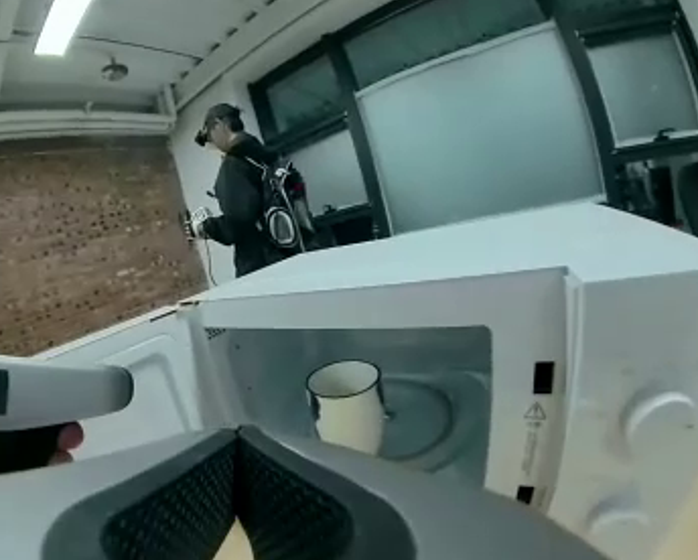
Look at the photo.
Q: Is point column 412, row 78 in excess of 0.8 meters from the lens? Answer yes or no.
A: Yes
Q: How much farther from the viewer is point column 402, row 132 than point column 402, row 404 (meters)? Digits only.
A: 1.69
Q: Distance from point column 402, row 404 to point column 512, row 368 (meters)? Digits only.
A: 0.24
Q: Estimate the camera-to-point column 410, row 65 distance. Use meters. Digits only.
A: 1.97
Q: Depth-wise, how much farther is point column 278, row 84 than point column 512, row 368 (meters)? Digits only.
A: 2.21
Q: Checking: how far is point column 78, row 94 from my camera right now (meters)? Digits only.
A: 1.65
